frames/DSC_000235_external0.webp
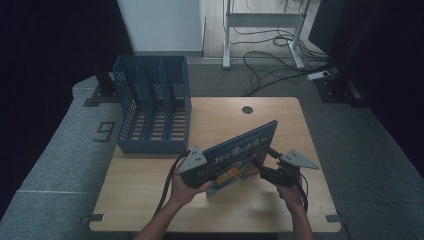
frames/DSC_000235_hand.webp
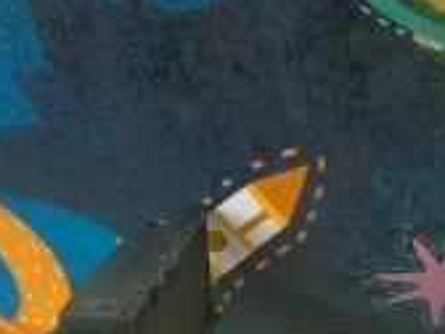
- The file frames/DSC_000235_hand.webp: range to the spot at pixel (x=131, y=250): 8.6 cm
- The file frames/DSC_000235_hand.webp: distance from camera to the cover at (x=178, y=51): 9.2 cm
